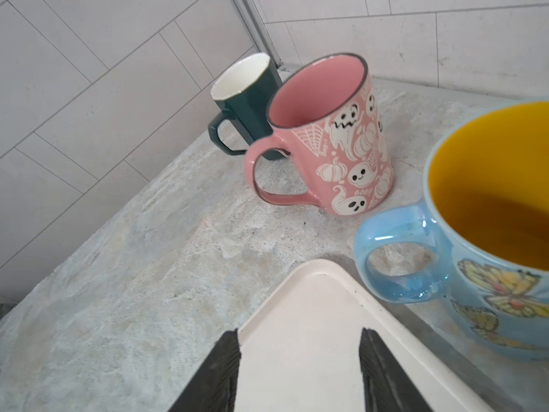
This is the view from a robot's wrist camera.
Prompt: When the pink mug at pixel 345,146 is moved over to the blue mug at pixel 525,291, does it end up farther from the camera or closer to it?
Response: Closer.

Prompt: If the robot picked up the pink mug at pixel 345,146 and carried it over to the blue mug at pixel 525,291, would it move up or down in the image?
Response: Down.

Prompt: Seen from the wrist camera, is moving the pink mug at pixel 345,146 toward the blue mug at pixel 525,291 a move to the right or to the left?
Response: Right.

